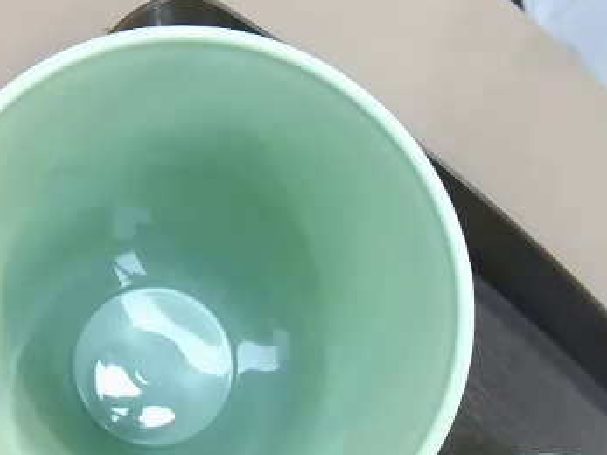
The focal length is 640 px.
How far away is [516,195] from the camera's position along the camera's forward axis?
0.282 meters

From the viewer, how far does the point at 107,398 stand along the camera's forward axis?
18.6cm

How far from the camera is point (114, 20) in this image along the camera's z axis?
0.275 metres

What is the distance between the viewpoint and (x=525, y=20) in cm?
31.5

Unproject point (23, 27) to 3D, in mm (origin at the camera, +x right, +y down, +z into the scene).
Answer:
(-125, -96, 266)

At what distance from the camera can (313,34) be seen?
28.9cm

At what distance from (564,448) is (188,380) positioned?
17.0 centimetres

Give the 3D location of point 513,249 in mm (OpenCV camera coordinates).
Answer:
(92, 8, 268)

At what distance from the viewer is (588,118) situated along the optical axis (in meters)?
0.305

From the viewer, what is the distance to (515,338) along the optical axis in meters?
0.262

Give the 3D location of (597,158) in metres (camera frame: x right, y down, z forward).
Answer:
(0.149, -0.038, 0.299)

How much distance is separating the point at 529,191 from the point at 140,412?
0.198 m

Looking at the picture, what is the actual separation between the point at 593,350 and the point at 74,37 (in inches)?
10.74

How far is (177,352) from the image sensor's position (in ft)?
0.636

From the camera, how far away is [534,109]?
299 mm
